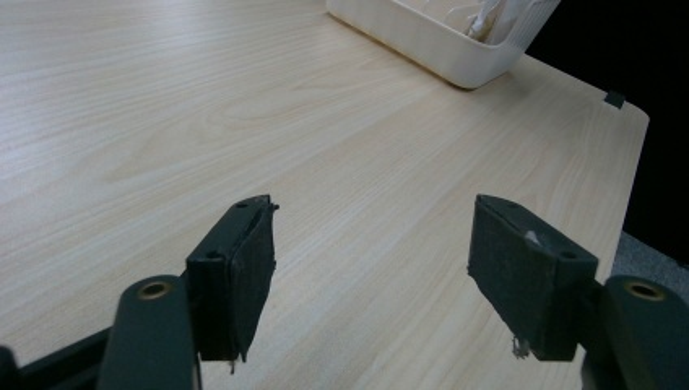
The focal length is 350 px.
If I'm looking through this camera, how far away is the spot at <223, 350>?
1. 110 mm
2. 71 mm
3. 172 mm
2.

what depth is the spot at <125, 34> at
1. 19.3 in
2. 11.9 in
2.

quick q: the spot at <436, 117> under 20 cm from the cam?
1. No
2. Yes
1.

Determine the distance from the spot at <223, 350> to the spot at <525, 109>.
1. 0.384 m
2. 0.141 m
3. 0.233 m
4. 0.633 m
1.

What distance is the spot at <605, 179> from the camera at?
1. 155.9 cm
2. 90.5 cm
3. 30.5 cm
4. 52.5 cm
3.

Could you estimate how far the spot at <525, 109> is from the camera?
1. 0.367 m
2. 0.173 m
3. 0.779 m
1.

